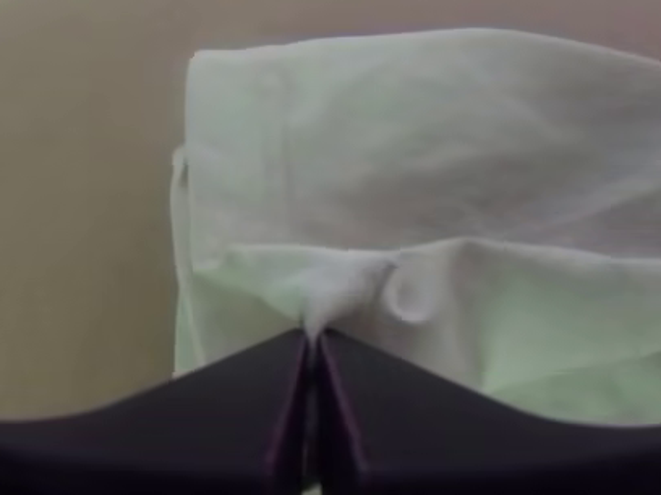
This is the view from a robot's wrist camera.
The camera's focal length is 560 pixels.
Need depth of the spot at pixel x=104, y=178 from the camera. 194 mm
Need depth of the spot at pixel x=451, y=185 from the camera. 151 mm
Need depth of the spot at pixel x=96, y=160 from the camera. 199 mm
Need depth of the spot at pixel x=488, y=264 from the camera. 147 mm
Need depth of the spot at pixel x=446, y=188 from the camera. 151 mm
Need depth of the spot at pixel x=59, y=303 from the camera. 168 mm
